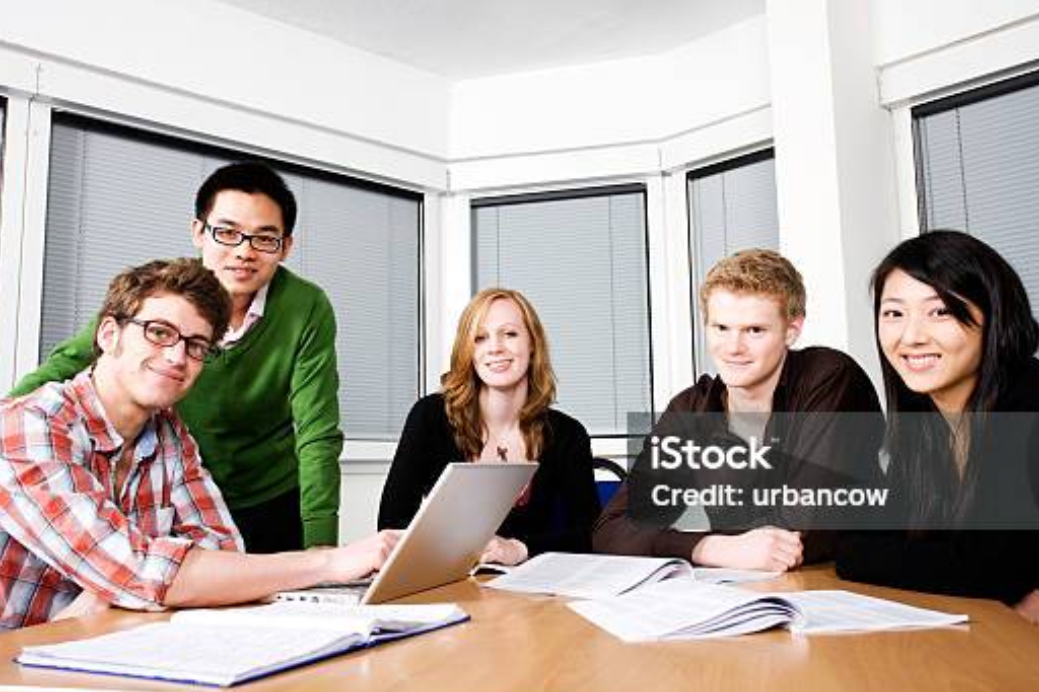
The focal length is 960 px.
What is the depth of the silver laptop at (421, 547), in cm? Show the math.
Opposite edges: (278, 599), (536, 466)
Actual size ≈ 41.4 cm
Size in pixels = sqrt((536 - 278)^2 + (599 - 466)^2) = 290 px
Distance from the camera = focal length * actual size / size in pixels = 960 * 41.4 / 290 = 137.0 cm
